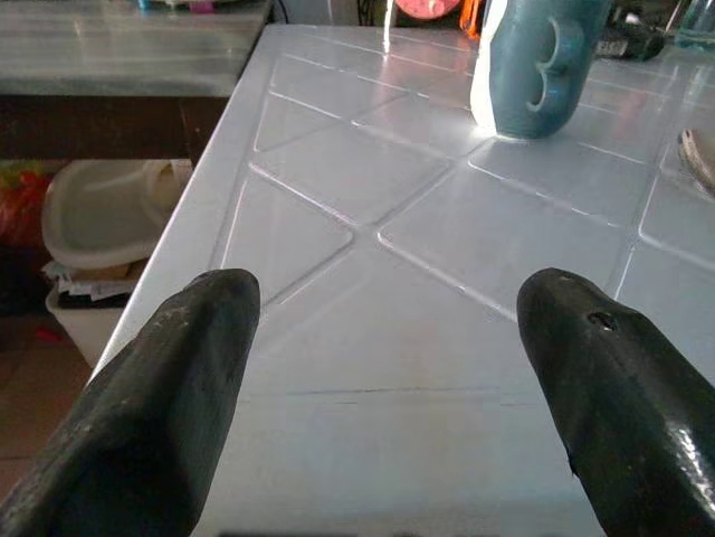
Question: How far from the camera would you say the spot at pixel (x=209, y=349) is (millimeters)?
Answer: That's 73 mm.

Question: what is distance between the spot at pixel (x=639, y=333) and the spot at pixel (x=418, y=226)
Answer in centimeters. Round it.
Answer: The distance is about 16 cm.

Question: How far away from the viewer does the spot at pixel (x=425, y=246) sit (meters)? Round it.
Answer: The spot at pixel (x=425, y=246) sits about 0.21 m away.

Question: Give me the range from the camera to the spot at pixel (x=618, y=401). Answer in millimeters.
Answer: Approximately 64 mm.

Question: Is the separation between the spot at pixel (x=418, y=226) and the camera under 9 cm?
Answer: no

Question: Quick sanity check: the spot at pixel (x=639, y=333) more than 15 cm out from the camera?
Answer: no

